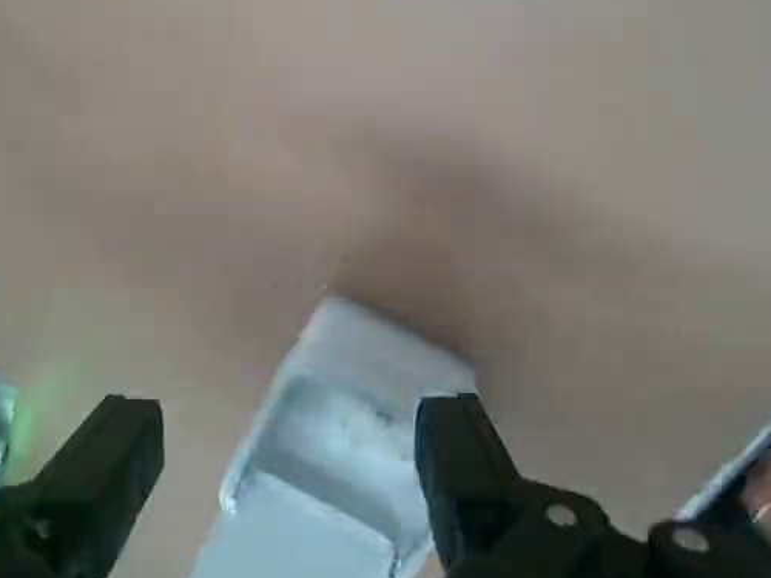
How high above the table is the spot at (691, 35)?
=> Its height is 0.0 cm.
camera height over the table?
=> It's 43.9 cm up.
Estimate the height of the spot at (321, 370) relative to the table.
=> Its height is 11.3 cm.
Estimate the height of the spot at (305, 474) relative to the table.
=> Its height is 2.1 cm.
